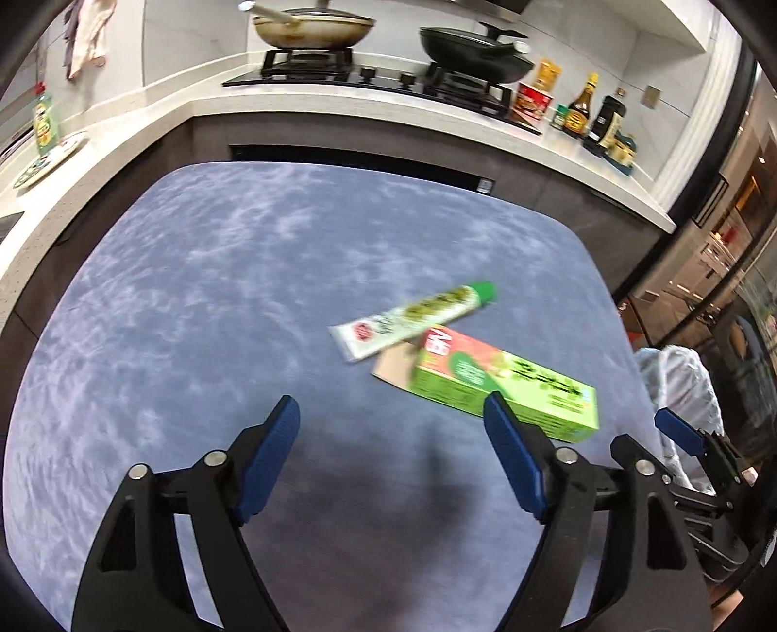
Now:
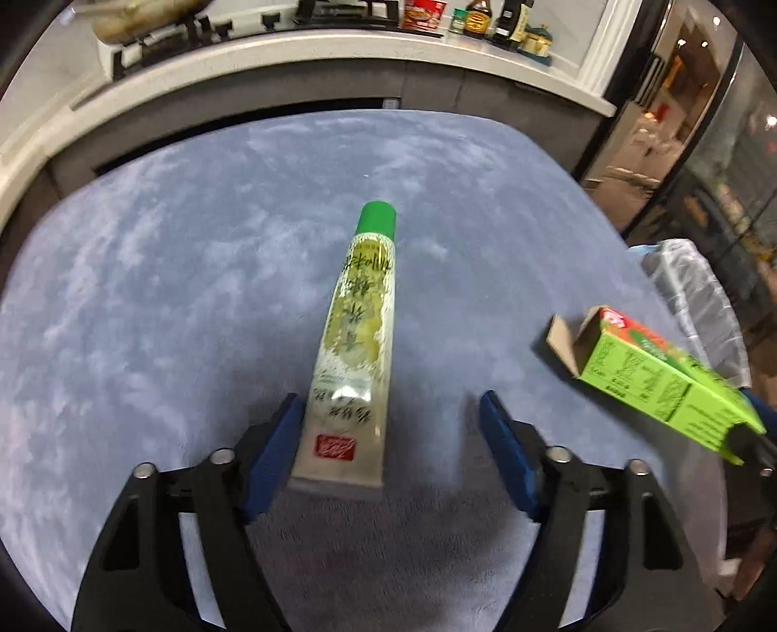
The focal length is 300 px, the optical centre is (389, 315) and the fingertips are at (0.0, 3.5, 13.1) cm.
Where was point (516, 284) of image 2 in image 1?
[527, 335]
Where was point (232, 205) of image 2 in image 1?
[366, 230]
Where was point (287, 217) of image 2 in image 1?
[402, 252]
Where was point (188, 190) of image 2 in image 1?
[333, 206]
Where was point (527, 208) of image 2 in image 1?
[554, 291]
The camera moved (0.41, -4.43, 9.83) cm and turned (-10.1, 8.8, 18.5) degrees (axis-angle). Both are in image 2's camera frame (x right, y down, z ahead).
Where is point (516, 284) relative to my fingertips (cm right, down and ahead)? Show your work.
Same point in image 1: (527, 335)
Lens distortion: too large to triangulate
Estimated depth ~ 16.5 cm
Right of the camera ~ 7.6 cm
Down from the camera ~ -1.9 cm
From the fingertips = (right, down, depth) - fingertips = (7.6, -1.9, 16.5) - (0.0, 3.5, 13.1) = (7.6, -5.4, 3.4) cm
Between the fingers? no
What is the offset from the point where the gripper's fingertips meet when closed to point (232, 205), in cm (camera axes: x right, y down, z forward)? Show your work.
Same point in image 1: (366, 230)
Lens distortion: too large to triangulate
Estimated depth ~ 17.1 cm
Right of the camera ~ -10.4 cm
Down from the camera ~ -7.4 cm
From the fingertips = (right, down, depth) - fingertips = (-10.4, -7.4, 17.1) - (0.0, 3.5, 13.1) = (-10.4, -10.9, 4.0) cm
Between the fingers? no
